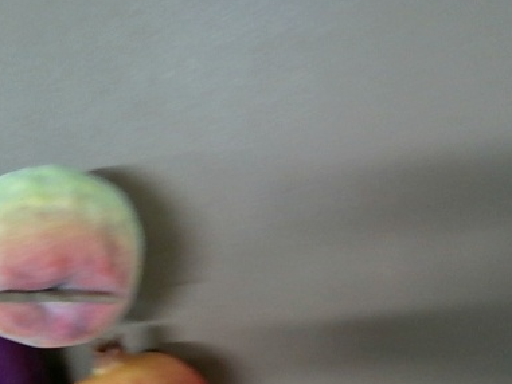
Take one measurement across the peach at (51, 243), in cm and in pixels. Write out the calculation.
Physical span ≈ 7.8 cm
Opposite edges: (51, 165), (51, 347)
Apparent span = 347 − 165 = 182 px
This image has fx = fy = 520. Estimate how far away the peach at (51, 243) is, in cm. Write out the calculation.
Distance = focal length × physical span / apparent span = 520 × 7.8 / 182 = 22.3 cm
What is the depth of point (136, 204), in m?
0.269
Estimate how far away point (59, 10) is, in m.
0.250
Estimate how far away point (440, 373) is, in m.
0.264
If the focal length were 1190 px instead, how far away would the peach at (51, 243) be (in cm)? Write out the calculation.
Distance = focal length × physical span / apparent span = 1190 × 7.8 / 182 = 51.0 cm
